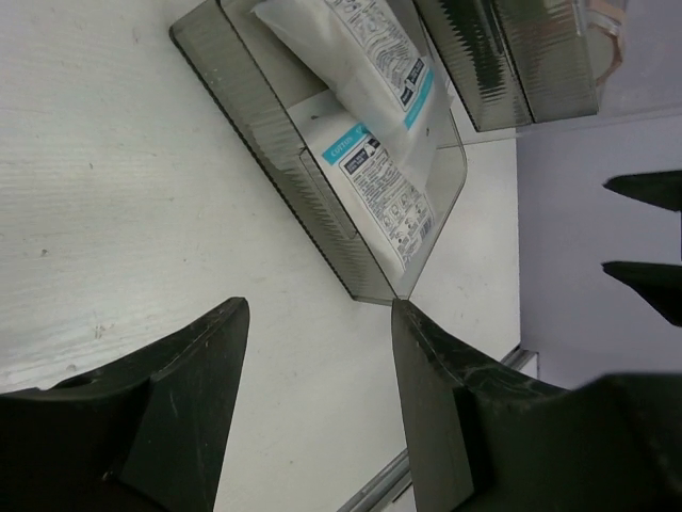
Question: Which would the camera see as farther away: the surface at (610, 482) or the surface at (389, 214)?
1) the surface at (389, 214) 2) the surface at (610, 482)
Answer: 1

Question: Which would the camera see as farther away: the surface at (112, 340) or the surface at (405, 291)?
1) the surface at (405, 291) 2) the surface at (112, 340)
Answer: 1

Question: Which would the camera see as farther away: the surface at (94, 98) or the surface at (442, 148)?
1) the surface at (442, 148) 2) the surface at (94, 98)
Answer: 1

